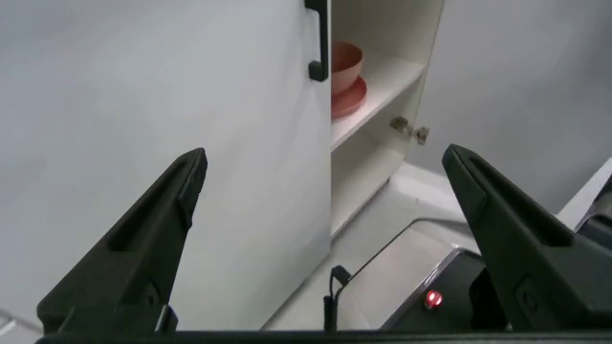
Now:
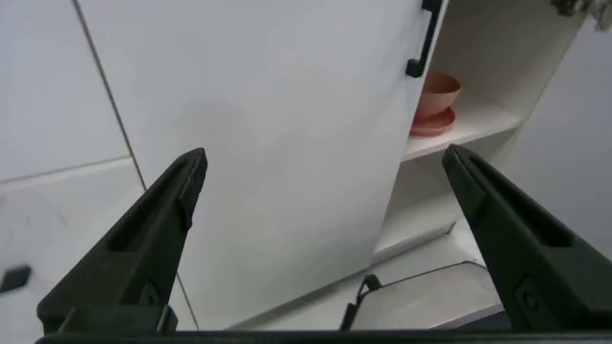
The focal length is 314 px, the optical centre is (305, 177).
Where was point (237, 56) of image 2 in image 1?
[104, 152]
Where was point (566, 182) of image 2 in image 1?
[476, 113]
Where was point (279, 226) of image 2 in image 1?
[233, 276]
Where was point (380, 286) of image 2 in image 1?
[349, 276]
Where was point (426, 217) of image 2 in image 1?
[367, 181]
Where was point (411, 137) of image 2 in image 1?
[333, 123]
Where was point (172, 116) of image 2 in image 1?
[47, 253]
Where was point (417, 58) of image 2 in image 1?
[317, 60]
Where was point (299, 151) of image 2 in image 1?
[226, 204]
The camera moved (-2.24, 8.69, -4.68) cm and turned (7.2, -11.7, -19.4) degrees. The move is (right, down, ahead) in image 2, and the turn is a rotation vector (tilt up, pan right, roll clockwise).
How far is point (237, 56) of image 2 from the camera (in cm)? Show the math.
In image 1: (104, 152)
Lens distortion: small
Corrected for the turn = (104, 152) rotated by (-7.2, 11.7, 19.4) degrees = (197, 143)
Shift in y = 143 - 56 = 87 px
Pixels from centre = 143 - 177 = -34 px
Depth = (focal length * move down - pixels from centre * move ahead) / shift = (314 * 8.69 - (-34) * (-4.68)) / 87 = (2728.66 - 159.12) / 87 = 2569.54 / 87 = 29.5 cm
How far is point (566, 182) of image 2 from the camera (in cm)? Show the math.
In image 1: (476, 113)
Lens distortion: small
Corrected for the turn = (476, 113) rotated by (-7.2, 11.7, 19.4) degrees = (576, 227)
Shift in y = 227 - 182 = 45 px
Pixels from centre = 227 - 177 = 50 px
Depth = (focal length * move down - pixels from centre * move ahead) / shift = (314 * 8.69 - 50 * (-4.68)) / 45 = (2728.66 - (-234)) / 45 = 2962.66 / 45 = 65.8 cm
